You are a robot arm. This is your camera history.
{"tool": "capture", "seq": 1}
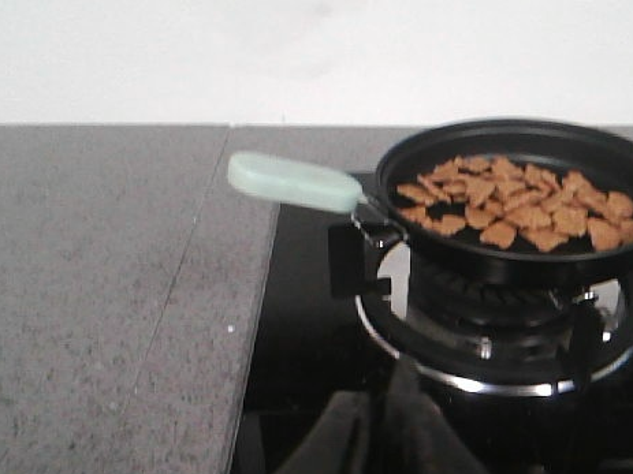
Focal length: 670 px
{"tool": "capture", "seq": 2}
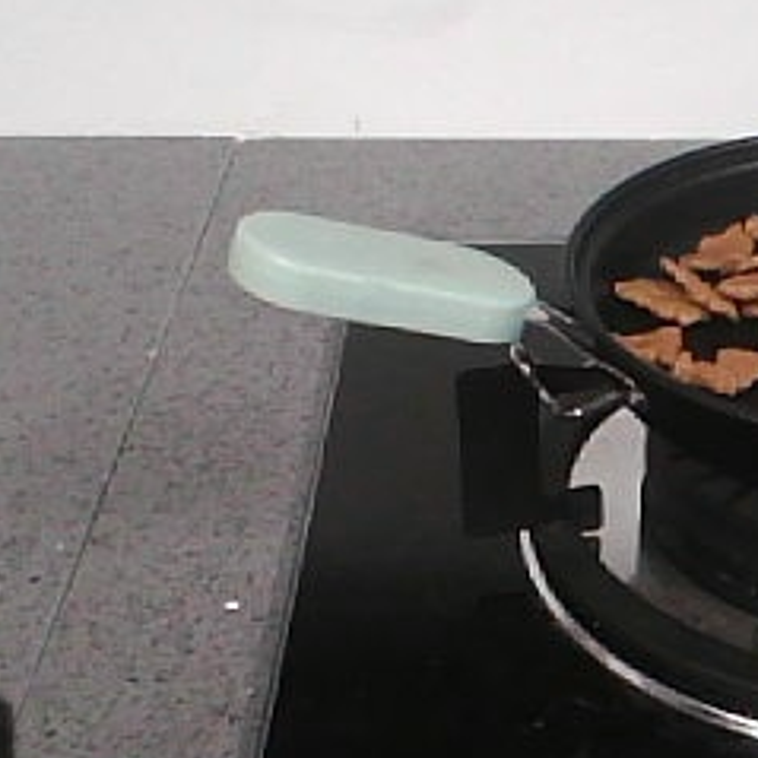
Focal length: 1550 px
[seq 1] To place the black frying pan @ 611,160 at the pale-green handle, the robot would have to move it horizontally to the left in the image.
